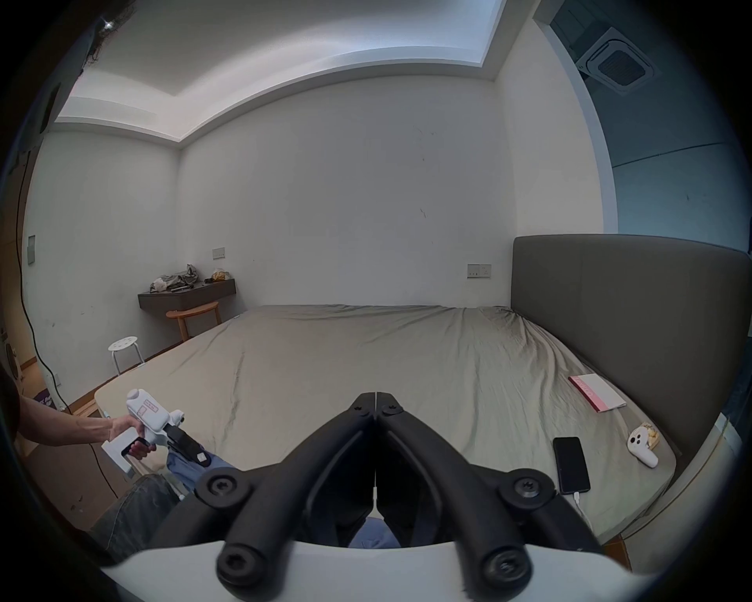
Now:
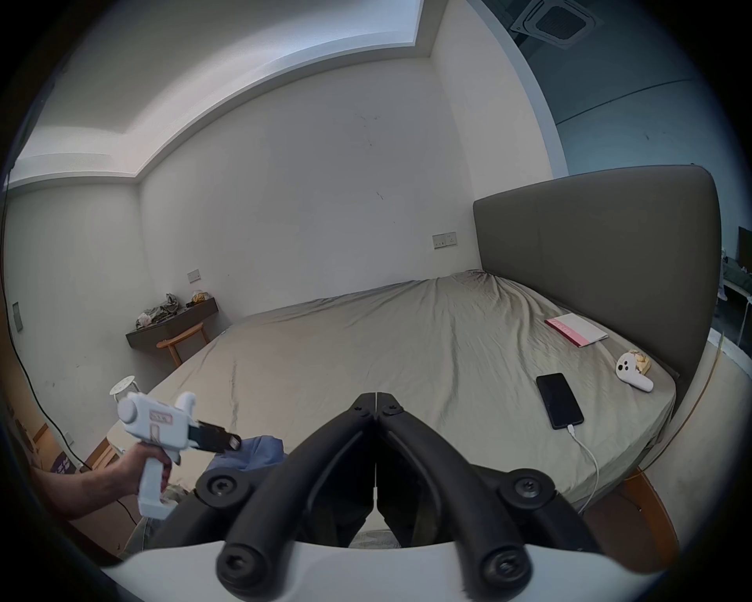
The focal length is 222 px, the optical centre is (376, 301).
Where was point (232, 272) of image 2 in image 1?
[257, 258]
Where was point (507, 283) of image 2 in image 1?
[535, 328]
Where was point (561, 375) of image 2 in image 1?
[577, 439]
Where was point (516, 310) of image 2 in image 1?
[541, 360]
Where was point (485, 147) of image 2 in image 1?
[537, 185]
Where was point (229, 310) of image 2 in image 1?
[247, 295]
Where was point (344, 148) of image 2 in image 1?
[396, 157]
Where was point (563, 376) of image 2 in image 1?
[579, 441]
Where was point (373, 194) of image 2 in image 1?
[416, 210]
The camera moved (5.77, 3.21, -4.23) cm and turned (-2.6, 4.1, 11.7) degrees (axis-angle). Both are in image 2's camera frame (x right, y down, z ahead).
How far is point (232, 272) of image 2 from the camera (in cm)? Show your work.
Same point in image 1: (257, 258)
Lens distortion: too large to triangulate
Estimated depth: about 162.1 cm
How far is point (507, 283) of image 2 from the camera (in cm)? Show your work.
Same point in image 1: (535, 328)
Lens distortion: too large to triangulate
Estimated depth: about 109.4 cm
